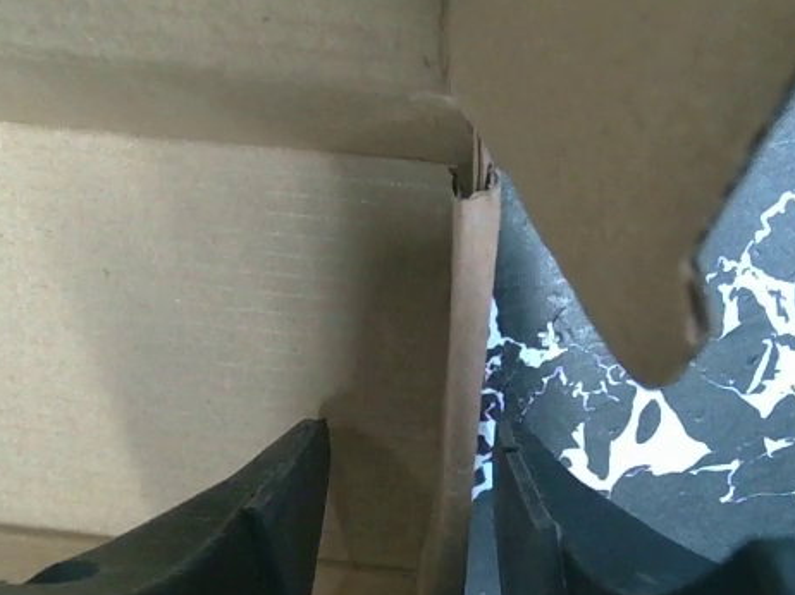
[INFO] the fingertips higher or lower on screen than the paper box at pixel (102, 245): lower
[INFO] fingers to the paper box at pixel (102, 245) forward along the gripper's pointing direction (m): 0.03
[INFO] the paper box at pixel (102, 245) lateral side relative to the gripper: left
